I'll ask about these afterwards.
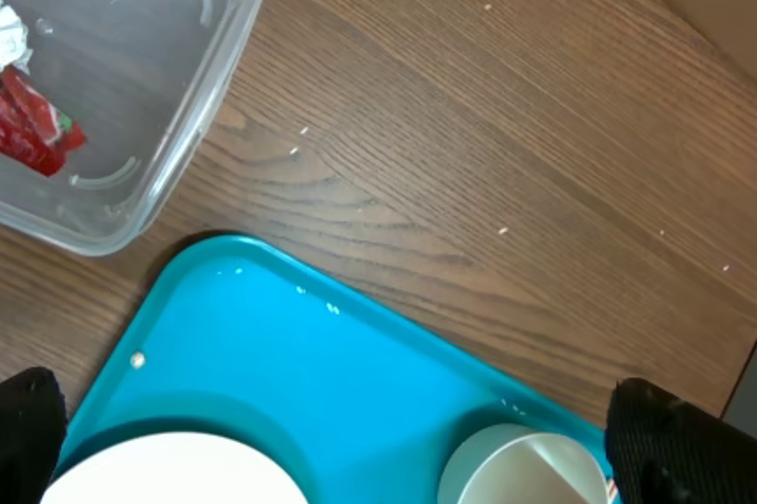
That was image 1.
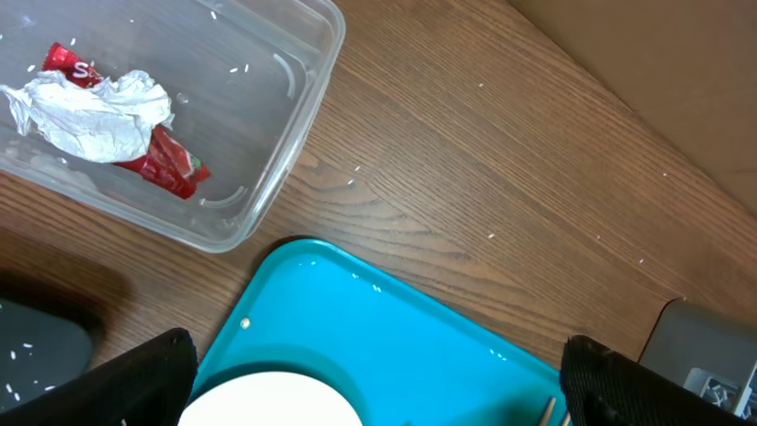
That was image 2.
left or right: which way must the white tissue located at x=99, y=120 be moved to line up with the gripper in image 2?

right

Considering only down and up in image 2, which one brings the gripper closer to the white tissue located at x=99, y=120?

up

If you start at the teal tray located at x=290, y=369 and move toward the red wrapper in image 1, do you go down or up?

up

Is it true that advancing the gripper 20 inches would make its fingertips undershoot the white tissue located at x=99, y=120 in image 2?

no

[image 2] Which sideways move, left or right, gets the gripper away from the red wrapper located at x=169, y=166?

right

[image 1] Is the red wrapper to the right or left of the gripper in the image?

left

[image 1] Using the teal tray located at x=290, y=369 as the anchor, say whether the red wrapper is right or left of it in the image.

left

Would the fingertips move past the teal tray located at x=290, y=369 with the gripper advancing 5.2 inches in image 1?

no

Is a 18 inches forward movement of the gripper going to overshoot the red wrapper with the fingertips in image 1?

yes

